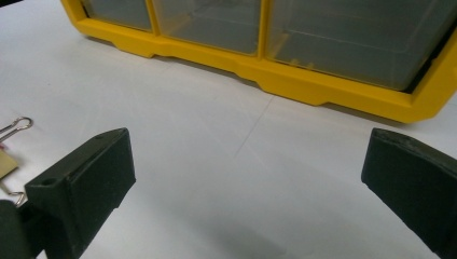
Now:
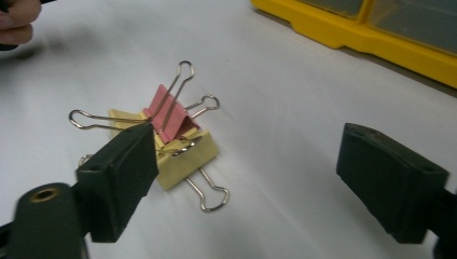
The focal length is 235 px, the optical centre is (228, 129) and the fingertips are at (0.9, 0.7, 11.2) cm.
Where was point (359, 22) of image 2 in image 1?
[155, 34]
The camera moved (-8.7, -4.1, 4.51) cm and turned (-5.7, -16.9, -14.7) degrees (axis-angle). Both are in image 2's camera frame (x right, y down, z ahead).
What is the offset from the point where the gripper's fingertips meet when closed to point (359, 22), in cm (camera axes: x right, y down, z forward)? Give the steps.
Same point in image 1: (155, 34)
Lens distortion: small
Corrected for the turn = (155, 34) rotated by (5.7, 16.9, 14.7) degrees = (254, 2)
Parallax in x = 254 - 359 = -105 px
Pixels from centre = 254 - 228 = 26 px
Depth = (focal length · move right - pixels from centre · move ahead) / parallax = (235 · (-8.7) - 26 · 4.51) / (-105) = (-2044.5 - 117.26) / (-105) = -2161.76 / (-105) = 20.6 cm
Right of the camera ≈ 11.6 cm
Down from the camera ≈ -9.5 cm
From the fingertips = (right, down, depth) - fingertips = (11.6, -9.5, 20.6) - (0.9, 0.7, 11.2) = (10.7, -10.2, 9.4) cm
Between the fingers? no
